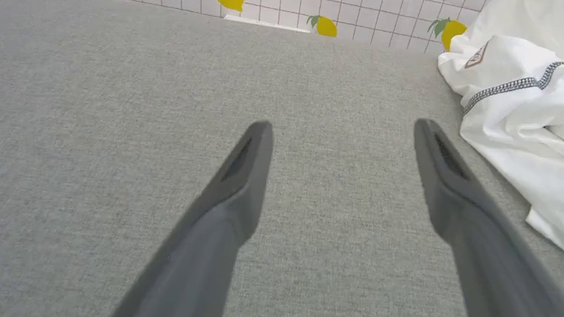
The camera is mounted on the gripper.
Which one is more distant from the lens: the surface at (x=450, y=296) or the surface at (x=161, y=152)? surface at (x=161, y=152)
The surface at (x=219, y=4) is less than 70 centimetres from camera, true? No
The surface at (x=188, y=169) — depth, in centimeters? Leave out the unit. 22.8
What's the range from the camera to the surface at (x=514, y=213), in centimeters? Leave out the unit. 22.3
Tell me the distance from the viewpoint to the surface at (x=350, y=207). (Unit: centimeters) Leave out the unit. 21.7
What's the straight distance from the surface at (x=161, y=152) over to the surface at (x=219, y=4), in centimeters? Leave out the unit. 76.1
